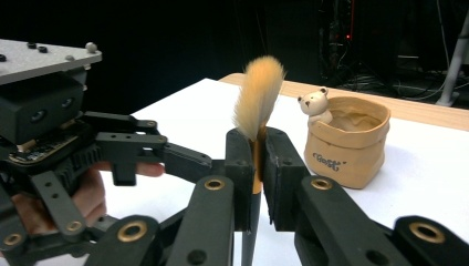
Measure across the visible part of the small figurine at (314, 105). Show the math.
Physical size ≈ 2.5 cm
Edges: (301, 108), (327, 104)
Size in the image = sqrt((327 - 301)^2 + (108 - 104)^2) = 26 px
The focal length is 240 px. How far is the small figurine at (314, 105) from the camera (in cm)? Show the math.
Depth = focal length * physical size / size in the image = 240 * 2.5 / 26 = 23.1 cm
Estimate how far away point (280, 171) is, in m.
0.077
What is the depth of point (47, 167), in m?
0.141
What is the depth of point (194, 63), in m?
1.427
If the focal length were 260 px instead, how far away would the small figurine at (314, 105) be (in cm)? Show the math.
Depth = focal length * physical size / size in the image = 260 * 2.5 / 26 = 25.0 cm
